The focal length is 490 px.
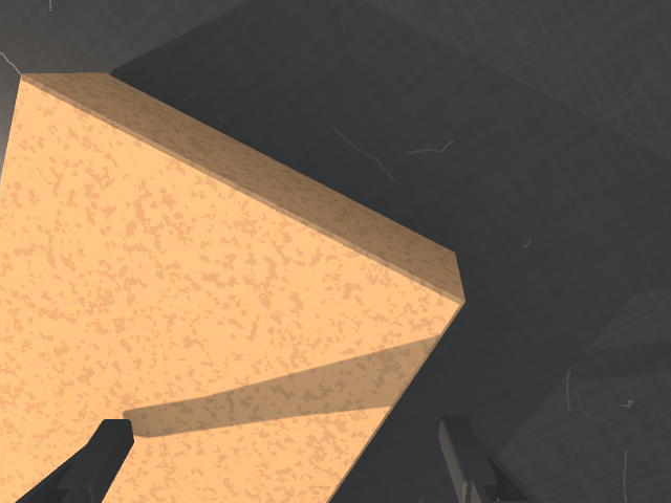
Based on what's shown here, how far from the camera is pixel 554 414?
129mm

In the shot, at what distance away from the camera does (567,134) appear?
106mm

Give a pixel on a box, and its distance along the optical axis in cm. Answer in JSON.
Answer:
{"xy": [181, 310], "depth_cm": 10.2}

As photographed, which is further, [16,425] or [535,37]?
[16,425]

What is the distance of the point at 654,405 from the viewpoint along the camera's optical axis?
0.407ft

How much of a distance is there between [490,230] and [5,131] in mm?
124

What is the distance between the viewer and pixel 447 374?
0.427 ft

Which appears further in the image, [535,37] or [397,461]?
[397,461]

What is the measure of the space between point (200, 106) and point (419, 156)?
0.05 meters

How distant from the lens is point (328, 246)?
3.63 inches

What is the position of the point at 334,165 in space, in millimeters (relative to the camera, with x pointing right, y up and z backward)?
(0, 20, -115)

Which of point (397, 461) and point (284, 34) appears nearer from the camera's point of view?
point (284, 34)

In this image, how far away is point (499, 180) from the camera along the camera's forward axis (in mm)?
111

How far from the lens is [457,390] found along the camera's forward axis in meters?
0.13

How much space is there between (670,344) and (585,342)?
0.02 metres

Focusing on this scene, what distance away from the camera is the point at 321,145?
0.375 ft

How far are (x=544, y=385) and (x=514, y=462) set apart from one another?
0.086ft

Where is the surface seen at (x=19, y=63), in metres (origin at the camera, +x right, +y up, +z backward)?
(-0.077, 0.046, -0.118)
